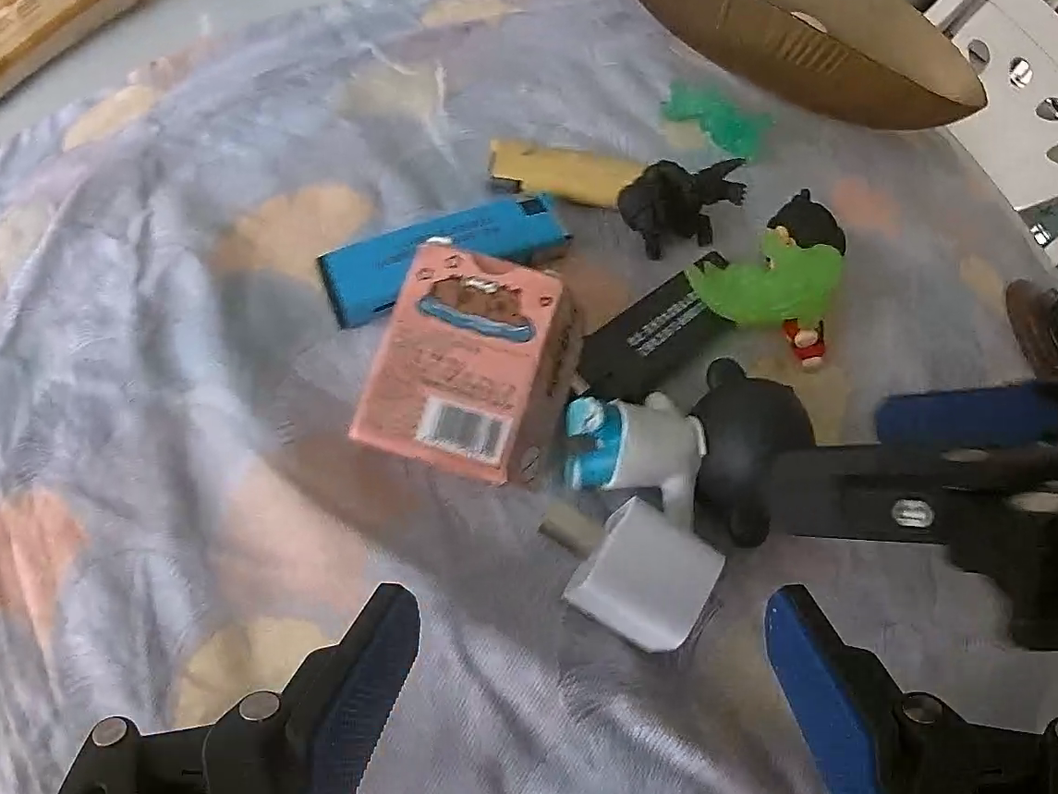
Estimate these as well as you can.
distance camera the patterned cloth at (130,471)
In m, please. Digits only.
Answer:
0.121
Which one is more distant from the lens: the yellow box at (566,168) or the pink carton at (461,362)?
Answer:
yellow box
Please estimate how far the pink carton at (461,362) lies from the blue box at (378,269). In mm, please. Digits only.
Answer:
47
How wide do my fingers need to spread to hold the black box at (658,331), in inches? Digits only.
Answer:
0.9
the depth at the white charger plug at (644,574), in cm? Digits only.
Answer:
12.7
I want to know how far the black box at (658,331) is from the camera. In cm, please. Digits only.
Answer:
17.0
